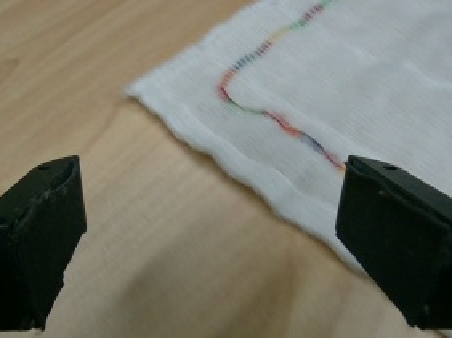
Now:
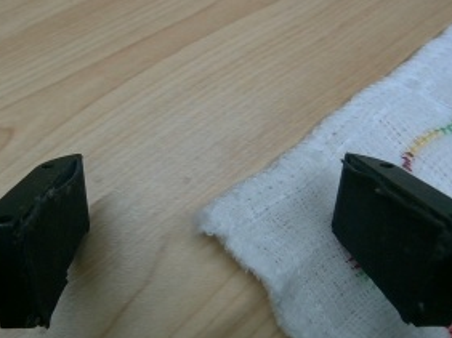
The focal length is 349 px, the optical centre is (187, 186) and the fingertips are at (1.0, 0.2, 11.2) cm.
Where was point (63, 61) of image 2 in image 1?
[47, 18]
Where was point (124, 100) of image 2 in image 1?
[89, 34]
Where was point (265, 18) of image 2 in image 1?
out of view
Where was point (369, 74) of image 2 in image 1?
[247, 0]
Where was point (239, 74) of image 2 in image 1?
[165, 12]
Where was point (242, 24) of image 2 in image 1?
out of view
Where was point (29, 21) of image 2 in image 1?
out of view
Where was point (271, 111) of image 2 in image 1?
[185, 29]
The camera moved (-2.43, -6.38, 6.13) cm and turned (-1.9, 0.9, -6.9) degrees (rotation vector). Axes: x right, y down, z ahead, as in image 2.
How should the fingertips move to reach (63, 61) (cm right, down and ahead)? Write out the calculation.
Match in image 1: (47, 18)
Lens distortion: small
Without the rotation = (47, 18) rotated by (1.9, -0.9, 6.9) degrees = (61, -14)
Parallax in y = -14 − 61 = -75 px
Pixels from centre = -14 − 186 = -200 px
Depth = (focal length × move down − pixels from centre × move ahead) ÷ parallax = (349 × (-6.38) − (-200) × 6.13) ÷ (-75) = (-2226.62 − (-1226)) ÷ (-75) = -1000.62 ÷ (-75) = 13.3 cm
Right of the camera = (x − centre x) × depth ÷ focal length = (63 − 187) × 13.3 ÷ 349 = -4.7 cm
Down from the camera = (y − centre y) × depth ÷ focal length = (61 − 186) × 13.3 ÷ 349 = -4.8 cm
From the fingertips = (right, down, depth) − fingertips = (-4.7, -4.8, 13.3) − (1.0, 0.2, 11.2) = (-5.7, -5.0, 2.1) cm
Would closing now pinch that exact spot? no
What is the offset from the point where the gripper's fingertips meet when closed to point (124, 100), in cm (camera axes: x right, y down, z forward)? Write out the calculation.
Match in image 1: (89, 34)
Lens distortion: small
Without the rotation = (89, 34) rotated by (1.9, -0.9, 6.9) degrees = (102, 8)
Parallax in y = 8 − 100 = -92 px
Pixels from centre = 8 − 186 = -178 px
Depth = (focal length × move down − pixels from centre × move ahead) ÷ parallax = (349 × (-6.38) − (-178) × 6.13) ÷ (-92) = (-2226.62 − (-1091.14)) ÷ (-92) = -1135.48 ÷ (-92) = 12.3 cm
Right of the camera = (x − centre x) × depth ÷ focal length = (124 − 187) × 12.3 ÷ 349 = -2.2 cm
Down from the camera = (y − centre y) × depth ÷ focal length = (100 − 186) × 12.3 ÷ 349 = -3.0 cm
From the fingertips = (right, down, depth) − fingertips = (-2.2, -3.0, 12.3) − (1.0, 0.2, 11.2) = (-3.2, -3.2, 1.1) cm
Would closing now pinch that exact spot? no
